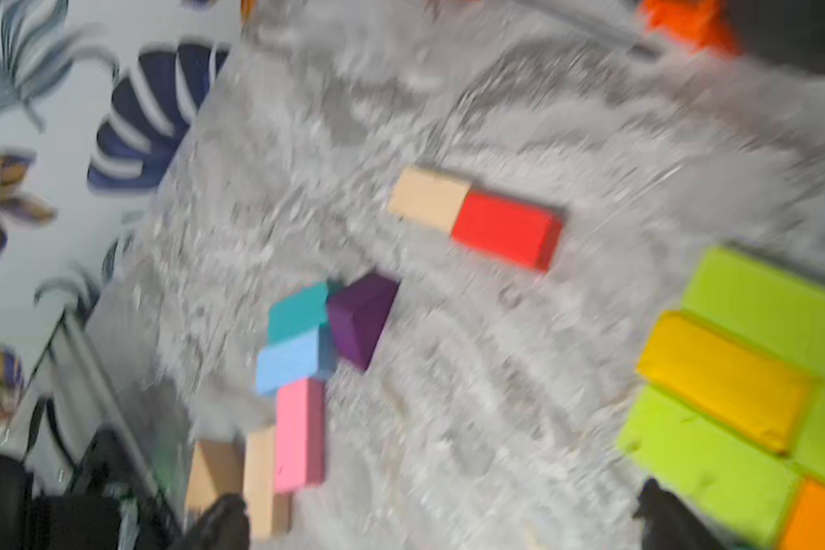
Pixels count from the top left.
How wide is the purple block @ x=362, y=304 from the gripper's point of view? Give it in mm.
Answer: Around 37mm, I'd say.
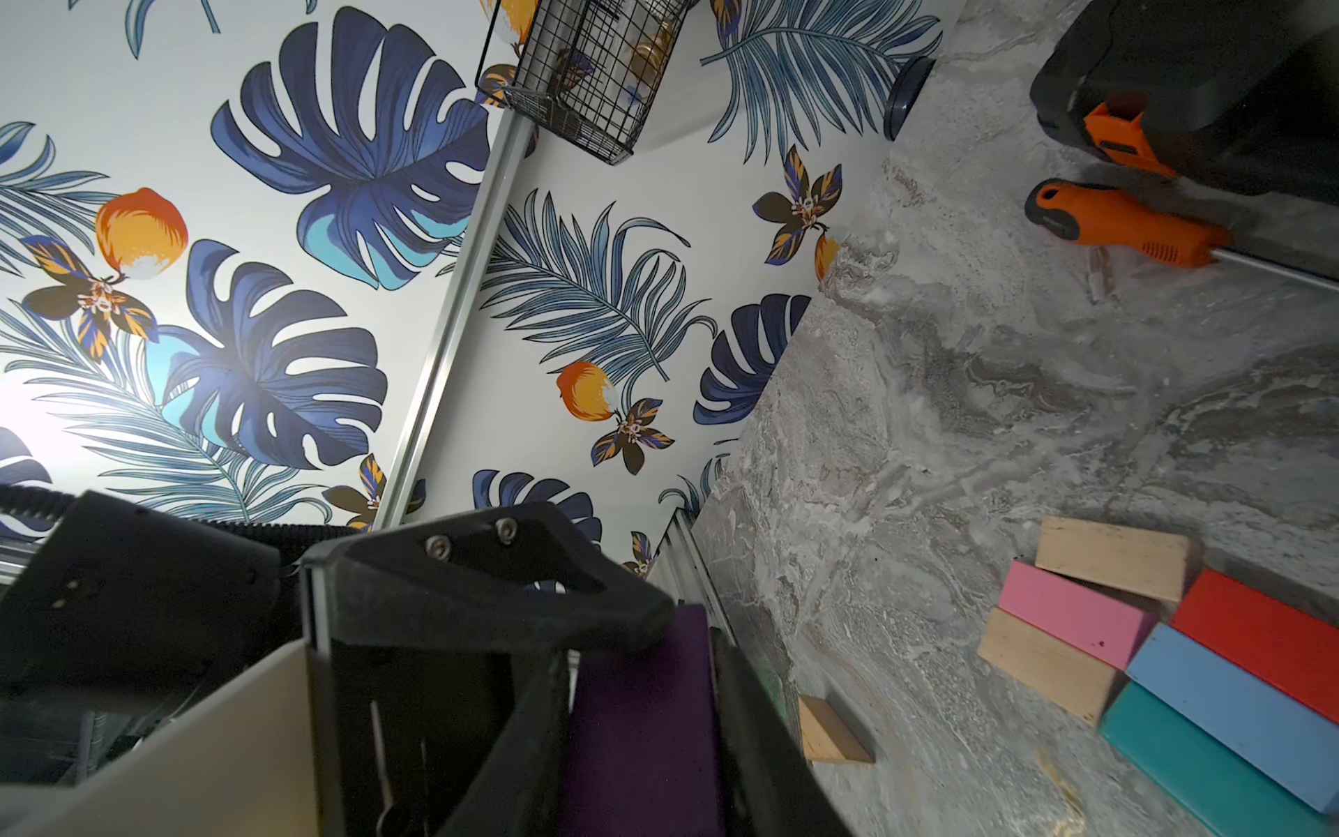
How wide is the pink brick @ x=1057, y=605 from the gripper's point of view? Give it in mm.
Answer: Around 29mm, I'd say.
